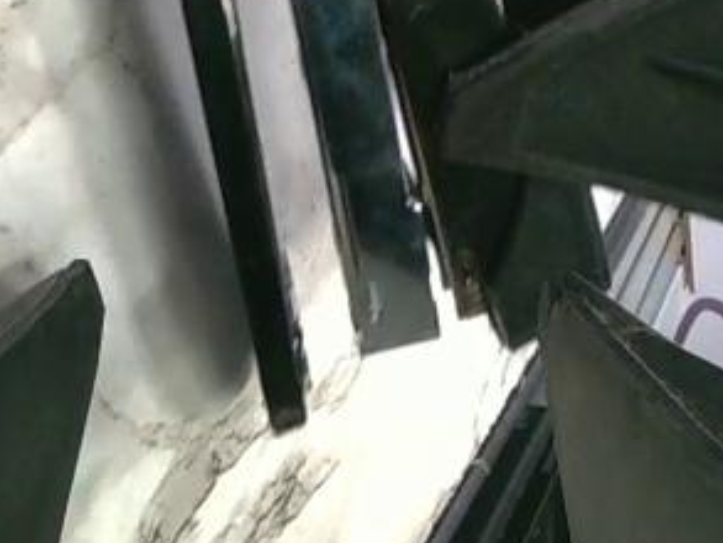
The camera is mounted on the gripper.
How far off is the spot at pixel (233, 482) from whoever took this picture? 209 mm.
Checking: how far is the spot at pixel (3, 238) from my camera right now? 149 mm.
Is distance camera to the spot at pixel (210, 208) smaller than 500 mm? Yes.
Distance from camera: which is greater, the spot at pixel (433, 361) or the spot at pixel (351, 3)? The spot at pixel (433, 361).
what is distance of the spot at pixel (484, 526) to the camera 341 mm.
